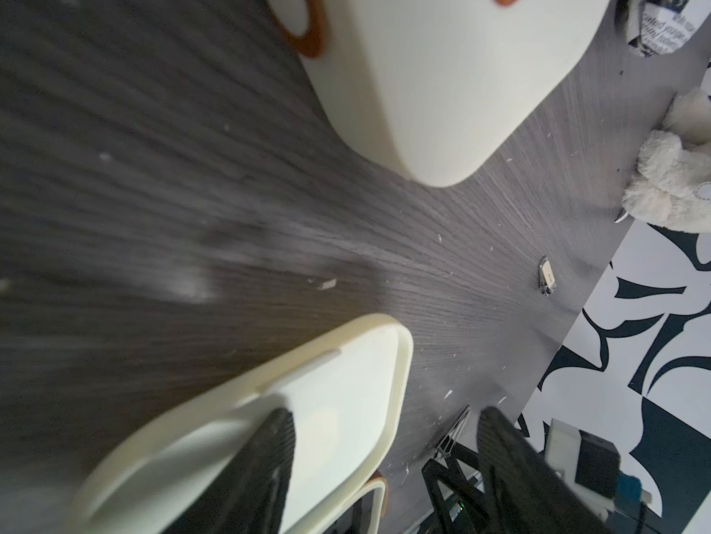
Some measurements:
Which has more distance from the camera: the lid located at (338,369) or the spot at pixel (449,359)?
The spot at pixel (449,359).
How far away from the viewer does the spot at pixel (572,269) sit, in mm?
About 363 mm.
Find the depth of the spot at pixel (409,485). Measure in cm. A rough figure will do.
About 29 cm.
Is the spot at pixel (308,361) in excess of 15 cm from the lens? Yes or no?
No.
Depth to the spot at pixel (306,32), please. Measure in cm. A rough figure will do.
About 6 cm.
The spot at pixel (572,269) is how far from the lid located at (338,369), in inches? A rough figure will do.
About 15 in.
